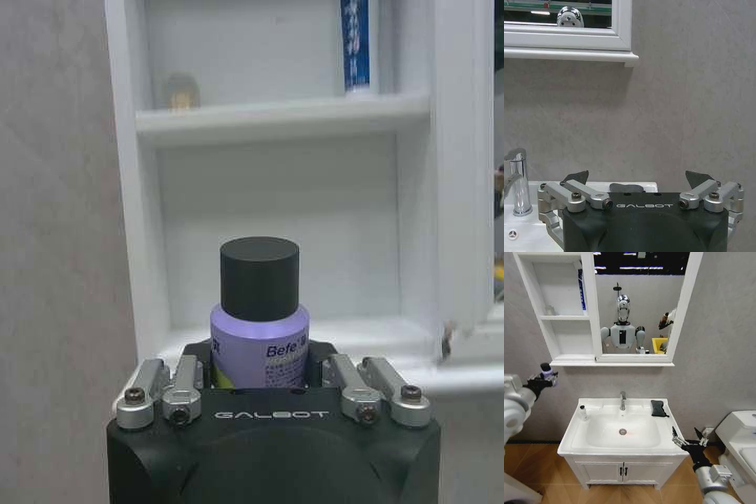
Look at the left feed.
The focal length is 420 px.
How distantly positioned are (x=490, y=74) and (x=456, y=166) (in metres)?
0.078

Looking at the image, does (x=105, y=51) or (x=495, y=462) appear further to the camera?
(x=495, y=462)

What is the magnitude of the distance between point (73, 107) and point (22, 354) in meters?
0.293

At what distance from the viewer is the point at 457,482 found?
498mm

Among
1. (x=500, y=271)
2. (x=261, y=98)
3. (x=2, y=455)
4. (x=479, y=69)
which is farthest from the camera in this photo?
(x=2, y=455)

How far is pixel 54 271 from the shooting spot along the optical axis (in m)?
0.466

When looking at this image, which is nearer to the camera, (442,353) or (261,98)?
(442,353)

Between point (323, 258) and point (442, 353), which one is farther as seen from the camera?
point (323, 258)

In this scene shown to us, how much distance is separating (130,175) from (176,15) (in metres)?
0.194

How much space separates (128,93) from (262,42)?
0.165 metres

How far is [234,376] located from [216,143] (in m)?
0.300

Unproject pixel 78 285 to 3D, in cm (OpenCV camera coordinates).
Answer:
(-20.0, 4.0, 46.8)

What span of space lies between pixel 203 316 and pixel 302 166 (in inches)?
7.99

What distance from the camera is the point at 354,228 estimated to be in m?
0.468

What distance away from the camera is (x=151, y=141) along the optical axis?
0.392 metres

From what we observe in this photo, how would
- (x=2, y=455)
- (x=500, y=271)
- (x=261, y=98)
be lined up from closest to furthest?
(x=500, y=271), (x=261, y=98), (x=2, y=455)

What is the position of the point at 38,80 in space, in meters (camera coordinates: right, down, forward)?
(-0.236, -0.190, 0.445)

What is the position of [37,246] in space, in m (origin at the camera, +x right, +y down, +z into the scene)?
(-0.247, -0.005, 0.463)

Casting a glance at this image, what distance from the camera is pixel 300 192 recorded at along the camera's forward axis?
464 mm

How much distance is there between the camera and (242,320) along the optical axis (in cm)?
18.3

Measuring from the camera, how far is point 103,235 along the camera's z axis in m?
0.464

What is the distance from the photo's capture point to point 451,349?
14.46 inches

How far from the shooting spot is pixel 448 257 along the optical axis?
0.361 meters
